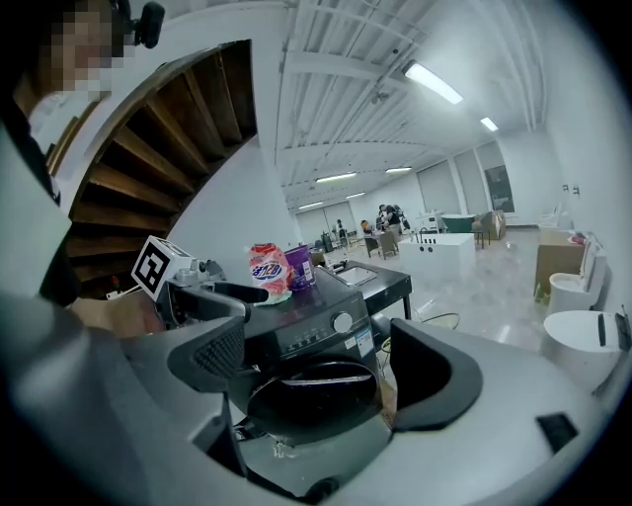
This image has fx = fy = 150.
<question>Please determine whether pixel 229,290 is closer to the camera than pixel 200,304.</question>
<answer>no</answer>
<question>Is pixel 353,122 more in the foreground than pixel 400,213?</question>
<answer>yes</answer>
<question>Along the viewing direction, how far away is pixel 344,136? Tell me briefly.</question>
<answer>7.5 feet or so.</answer>
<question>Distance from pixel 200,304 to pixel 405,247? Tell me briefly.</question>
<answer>11.3 feet</answer>
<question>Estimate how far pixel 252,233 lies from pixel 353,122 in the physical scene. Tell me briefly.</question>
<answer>My estimate is 7.4 feet.</answer>
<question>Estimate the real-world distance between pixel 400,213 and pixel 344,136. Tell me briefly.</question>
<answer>Around 8.5 feet.</answer>
